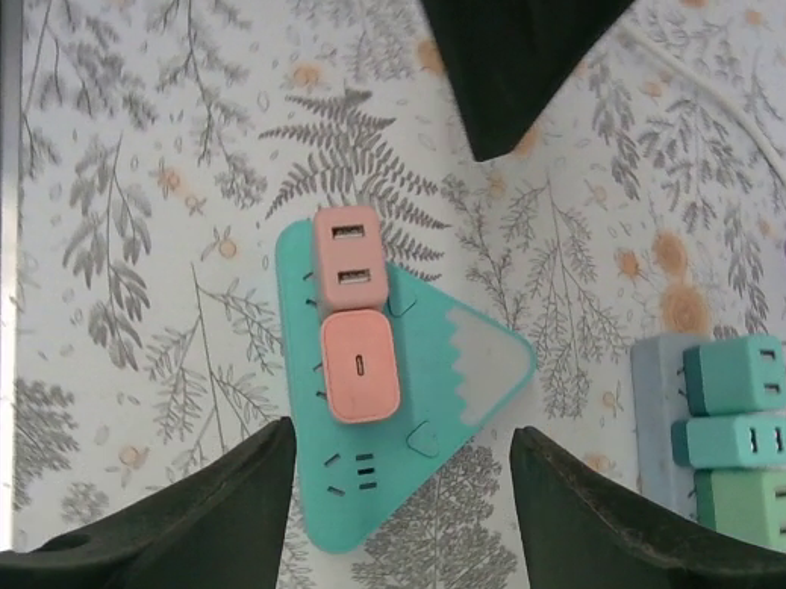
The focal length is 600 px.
Along the image's horizontal axis, which side of the pink twin-USB plug at (361, 370) do the jaws fall on? right
To get to the teal plug at (733, 374) in this view, which way must the teal power strip at (464, 364) slide, left or right? right
